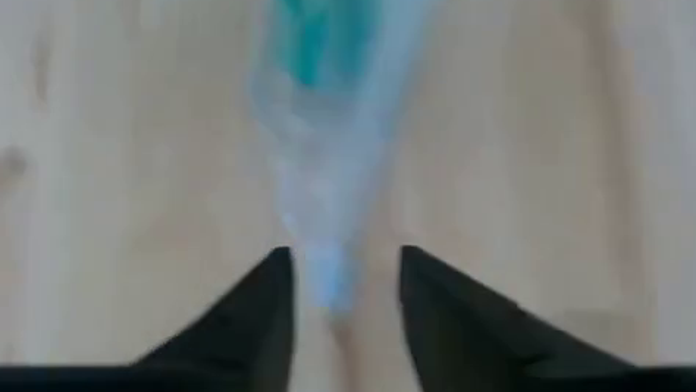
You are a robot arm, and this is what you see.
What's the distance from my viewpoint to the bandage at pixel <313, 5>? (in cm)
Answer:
23.5 centimeters
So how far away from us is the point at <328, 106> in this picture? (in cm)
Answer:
22.3 centimeters
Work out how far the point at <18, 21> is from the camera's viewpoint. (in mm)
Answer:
226 millimeters
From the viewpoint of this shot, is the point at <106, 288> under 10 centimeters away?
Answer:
No
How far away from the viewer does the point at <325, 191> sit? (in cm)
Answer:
21.4 centimeters
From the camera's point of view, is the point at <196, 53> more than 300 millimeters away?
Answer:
No
